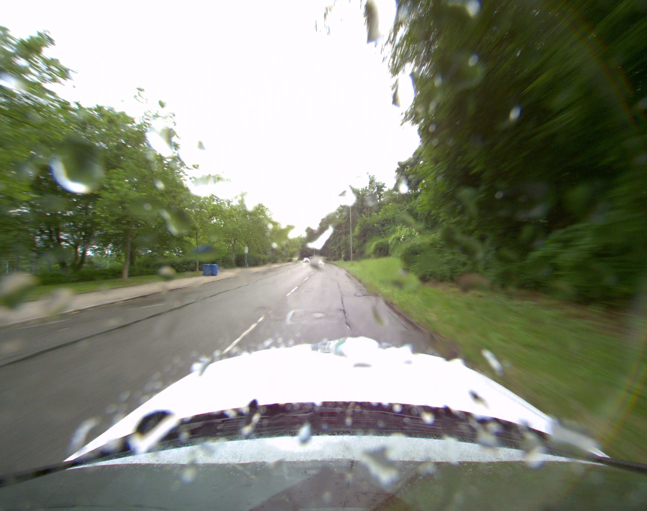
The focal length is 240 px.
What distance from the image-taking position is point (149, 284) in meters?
15.5

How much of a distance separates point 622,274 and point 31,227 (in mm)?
21673

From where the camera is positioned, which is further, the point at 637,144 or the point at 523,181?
the point at 523,181

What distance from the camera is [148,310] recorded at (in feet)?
25.6

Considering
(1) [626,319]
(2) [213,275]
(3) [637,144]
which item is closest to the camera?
(3) [637,144]

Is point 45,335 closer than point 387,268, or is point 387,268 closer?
point 45,335

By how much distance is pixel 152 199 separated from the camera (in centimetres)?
1457

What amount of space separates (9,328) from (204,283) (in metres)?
10.9

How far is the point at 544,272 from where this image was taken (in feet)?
18.5

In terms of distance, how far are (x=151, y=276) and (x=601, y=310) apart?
2512 centimetres

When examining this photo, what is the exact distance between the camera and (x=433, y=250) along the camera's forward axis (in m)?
10.2

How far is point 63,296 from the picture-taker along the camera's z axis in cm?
1089

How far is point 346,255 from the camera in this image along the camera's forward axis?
4916 cm

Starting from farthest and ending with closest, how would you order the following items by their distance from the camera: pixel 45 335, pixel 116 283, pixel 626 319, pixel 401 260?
pixel 116 283
pixel 401 260
pixel 45 335
pixel 626 319

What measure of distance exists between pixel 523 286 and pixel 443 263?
3176 mm

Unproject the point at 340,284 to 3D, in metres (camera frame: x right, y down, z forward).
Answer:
(0.69, 1.65, 13.11)

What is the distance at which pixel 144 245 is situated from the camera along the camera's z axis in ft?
75.5

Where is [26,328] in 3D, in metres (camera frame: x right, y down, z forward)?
(-7.80, 1.90, 6.27)

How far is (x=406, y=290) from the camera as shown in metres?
7.85

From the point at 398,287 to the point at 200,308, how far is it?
684 cm

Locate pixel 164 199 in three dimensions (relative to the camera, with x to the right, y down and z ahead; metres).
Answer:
(-10.16, -3.34, 15.01)

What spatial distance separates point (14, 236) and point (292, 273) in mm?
17231
